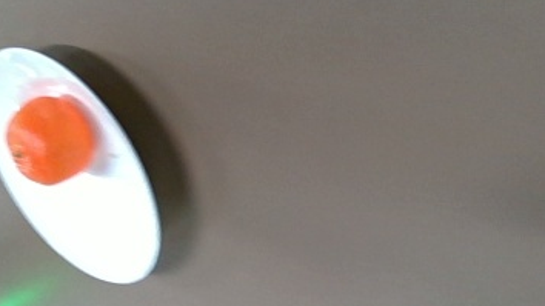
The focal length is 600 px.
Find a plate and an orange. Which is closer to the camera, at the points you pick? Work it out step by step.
Plate: pixel (113, 232), depth ≈ 54.8 cm
Orange: pixel (53, 139), depth ≈ 46.7 cm
Depths: 46.7 < 54.8
Answer: orange
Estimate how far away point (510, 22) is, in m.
0.260
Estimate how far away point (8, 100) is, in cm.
52.2
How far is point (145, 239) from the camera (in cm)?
50.3
